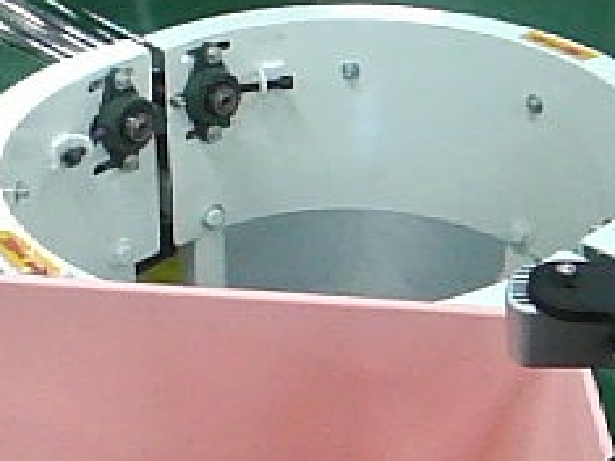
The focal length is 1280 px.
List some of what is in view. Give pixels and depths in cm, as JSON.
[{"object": "white inner conveyor ring", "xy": [365, 145], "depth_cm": 140.3}]
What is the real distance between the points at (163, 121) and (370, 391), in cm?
81.4
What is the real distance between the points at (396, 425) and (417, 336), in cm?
4.8
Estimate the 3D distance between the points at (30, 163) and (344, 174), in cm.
40.3
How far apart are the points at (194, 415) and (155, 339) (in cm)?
4.3
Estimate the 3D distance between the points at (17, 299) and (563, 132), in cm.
86.9
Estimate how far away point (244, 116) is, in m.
1.357
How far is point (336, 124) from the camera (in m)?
1.396
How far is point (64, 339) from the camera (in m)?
0.496
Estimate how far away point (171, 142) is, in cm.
133.7
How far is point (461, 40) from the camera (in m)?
1.318
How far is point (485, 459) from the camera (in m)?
0.541
